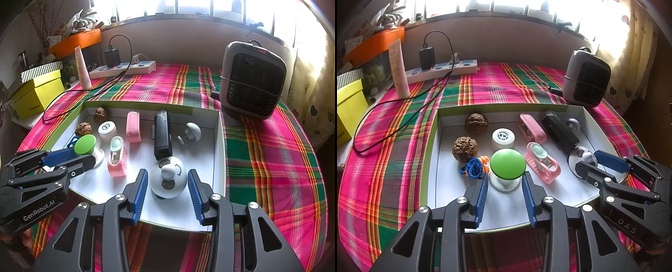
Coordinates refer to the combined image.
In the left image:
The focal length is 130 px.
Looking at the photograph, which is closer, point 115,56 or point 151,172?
point 151,172

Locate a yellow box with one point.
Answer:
(37, 95)

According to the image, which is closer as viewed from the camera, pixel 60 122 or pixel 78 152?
pixel 78 152

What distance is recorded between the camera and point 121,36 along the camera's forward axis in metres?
0.423

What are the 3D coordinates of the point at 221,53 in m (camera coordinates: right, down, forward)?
(0.223, -0.354, 0.400)

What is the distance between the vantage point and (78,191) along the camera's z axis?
127 mm

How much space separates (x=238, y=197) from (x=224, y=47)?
52.9 centimetres

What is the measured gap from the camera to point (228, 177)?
138mm

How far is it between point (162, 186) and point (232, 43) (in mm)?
233

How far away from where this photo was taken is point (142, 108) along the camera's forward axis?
0.617 feet

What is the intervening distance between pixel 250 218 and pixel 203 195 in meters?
0.036

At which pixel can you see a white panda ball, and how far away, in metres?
(169, 180), 0.106 metres

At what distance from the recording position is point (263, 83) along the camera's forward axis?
0.489 feet

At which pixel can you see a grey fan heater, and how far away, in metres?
[252, 78], 0.153 metres

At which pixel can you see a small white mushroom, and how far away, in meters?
(193, 131), 0.157 meters

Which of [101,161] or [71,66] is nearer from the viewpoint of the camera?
[101,161]

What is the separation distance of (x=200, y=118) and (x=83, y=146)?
163 mm

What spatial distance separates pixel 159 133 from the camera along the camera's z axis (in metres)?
0.150

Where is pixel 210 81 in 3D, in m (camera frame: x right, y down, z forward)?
(0.121, -0.164, 0.317)

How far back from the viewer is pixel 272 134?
0.593ft

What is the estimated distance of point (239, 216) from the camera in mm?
61

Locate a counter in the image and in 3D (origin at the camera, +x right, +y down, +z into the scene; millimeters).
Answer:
(272,150), at (172, 16, 158)
